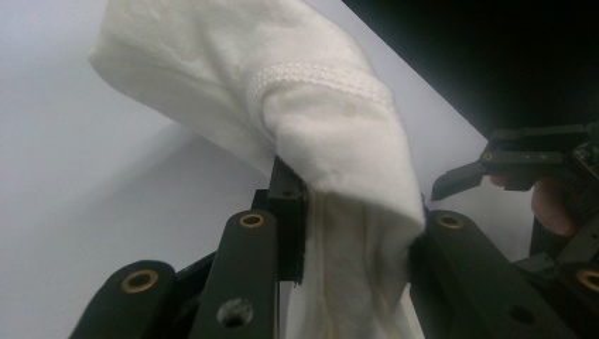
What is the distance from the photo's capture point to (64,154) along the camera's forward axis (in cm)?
16.8

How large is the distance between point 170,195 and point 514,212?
0.358 metres

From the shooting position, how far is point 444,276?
0.061 meters

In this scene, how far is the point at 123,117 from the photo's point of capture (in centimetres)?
19.1

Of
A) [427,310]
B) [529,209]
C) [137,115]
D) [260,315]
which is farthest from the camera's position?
[529,209]

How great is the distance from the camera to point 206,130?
0.383 ft

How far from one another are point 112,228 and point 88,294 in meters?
0.033

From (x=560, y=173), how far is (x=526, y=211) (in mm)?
176

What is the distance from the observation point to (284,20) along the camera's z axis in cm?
9.5

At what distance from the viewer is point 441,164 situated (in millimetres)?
322

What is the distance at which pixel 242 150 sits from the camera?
116 millimetres

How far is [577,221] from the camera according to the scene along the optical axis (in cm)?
21.1

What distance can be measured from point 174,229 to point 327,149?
13.2 cm

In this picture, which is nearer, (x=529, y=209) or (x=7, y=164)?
(x=7, y=164)

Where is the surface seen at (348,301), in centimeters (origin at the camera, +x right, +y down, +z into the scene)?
(1.3, 3.5, 8.1)

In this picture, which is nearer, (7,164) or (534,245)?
(7,164)

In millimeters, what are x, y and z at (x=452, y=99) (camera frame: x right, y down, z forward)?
(196, -90, 391)
